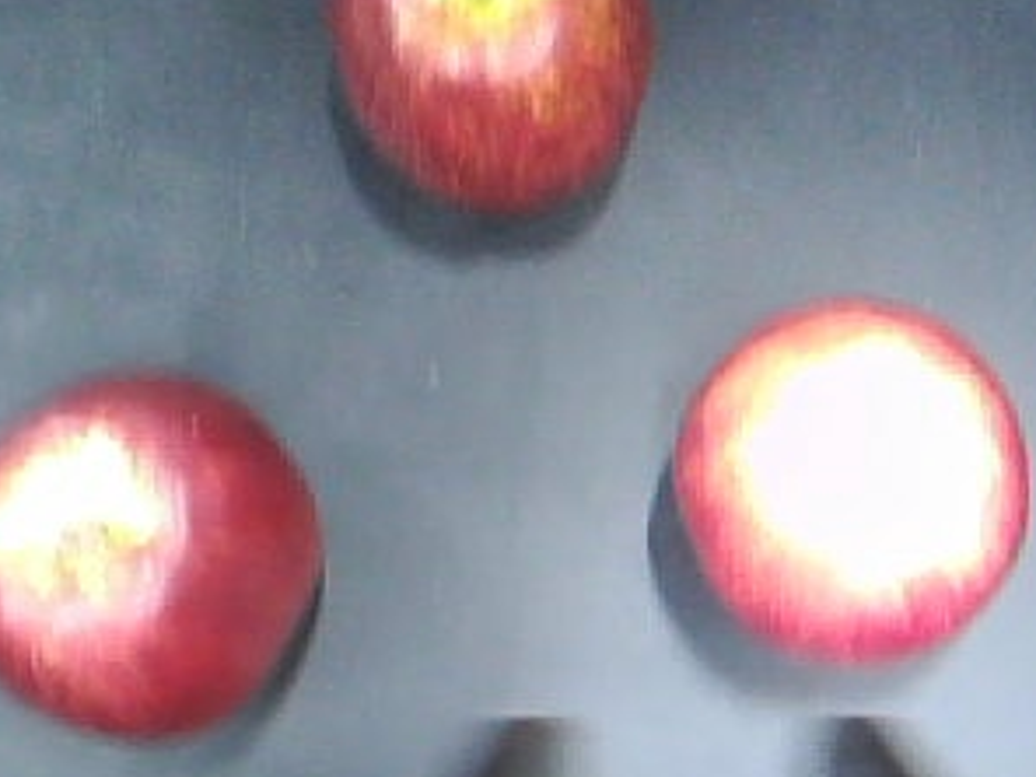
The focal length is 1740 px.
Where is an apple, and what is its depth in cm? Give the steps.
Location: (131, 537)
Endpoints: (4, 686), (264, 427)
Size in pixels = sqrt((264 - 4)^2 + (686 - 427)^2) = 367 px
Actual size: about 7.0 cm
Distance from the camera = focal length * actual size / size in pixels = 1740 * 7.0 / 367 = 33.2 cm
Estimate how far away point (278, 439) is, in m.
0.371
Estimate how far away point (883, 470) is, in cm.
35.0
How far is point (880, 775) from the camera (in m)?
0.107
